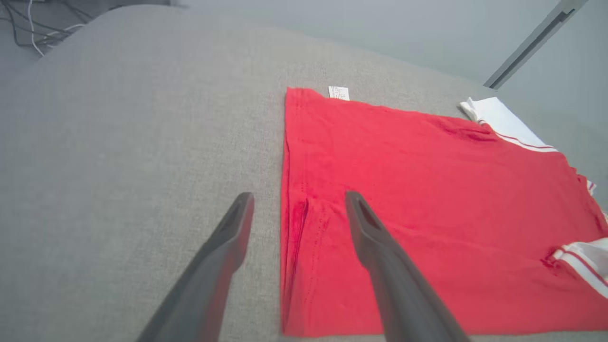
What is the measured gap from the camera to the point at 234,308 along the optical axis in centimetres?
15.9

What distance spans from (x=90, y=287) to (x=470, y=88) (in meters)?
0.56

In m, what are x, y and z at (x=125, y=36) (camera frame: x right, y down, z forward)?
(-0.226, -0.185, 0.282)

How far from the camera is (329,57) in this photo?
0.35 meters

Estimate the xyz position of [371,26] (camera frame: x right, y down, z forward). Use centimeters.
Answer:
(19.1, -44.4, 64.7)

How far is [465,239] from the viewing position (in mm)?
221

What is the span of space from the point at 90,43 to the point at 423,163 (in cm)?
42.3

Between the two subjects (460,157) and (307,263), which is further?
(460,157)

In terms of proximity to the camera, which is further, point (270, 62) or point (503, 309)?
point (270, 62)

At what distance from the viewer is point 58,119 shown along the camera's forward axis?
0.20 metres

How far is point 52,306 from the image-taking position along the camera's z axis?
136mm

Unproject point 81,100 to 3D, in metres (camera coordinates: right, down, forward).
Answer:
(-0.215, -0.079, 0.214)

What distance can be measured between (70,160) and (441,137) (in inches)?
15.03

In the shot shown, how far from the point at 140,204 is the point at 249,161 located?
92 millimetres

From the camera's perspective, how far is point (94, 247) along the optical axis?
0.511 feet

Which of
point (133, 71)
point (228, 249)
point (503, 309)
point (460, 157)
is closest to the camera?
point (228, 249)

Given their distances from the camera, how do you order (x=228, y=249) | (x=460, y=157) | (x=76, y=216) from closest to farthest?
1. (x=228, y=249)
2. (x=76, y=216)
3. (x=460, y=157)

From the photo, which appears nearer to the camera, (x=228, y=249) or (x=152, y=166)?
(x=228, y=249)

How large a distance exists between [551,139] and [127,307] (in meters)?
0.60

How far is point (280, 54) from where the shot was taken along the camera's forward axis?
0.32 metres

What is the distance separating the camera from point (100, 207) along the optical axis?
0.17 m

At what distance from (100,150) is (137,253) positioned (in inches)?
3.93

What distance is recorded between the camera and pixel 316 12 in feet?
2.07
